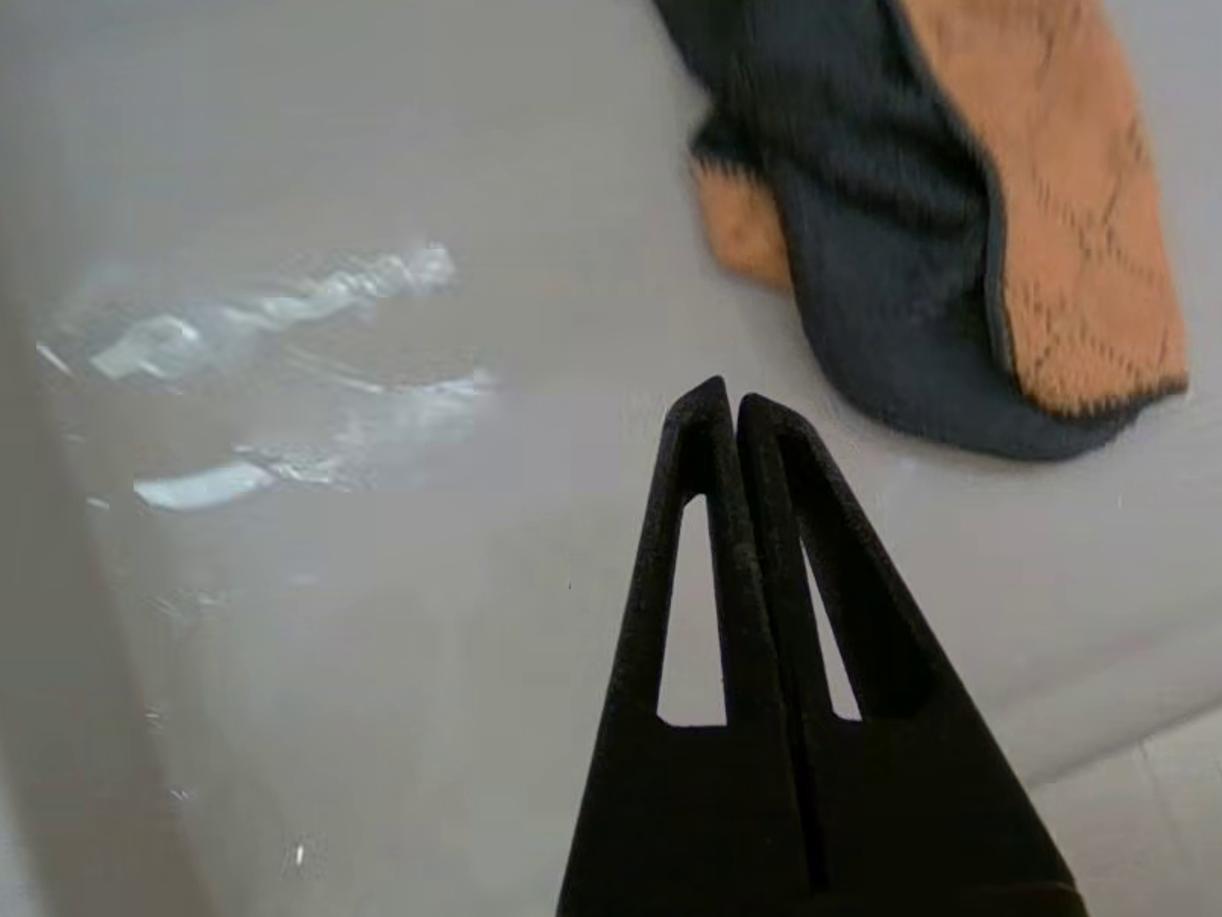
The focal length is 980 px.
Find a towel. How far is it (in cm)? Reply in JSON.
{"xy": [926, 198], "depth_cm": 23.9}
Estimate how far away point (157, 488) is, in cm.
24.0
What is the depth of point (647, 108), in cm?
25.4
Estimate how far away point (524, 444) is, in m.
0.247
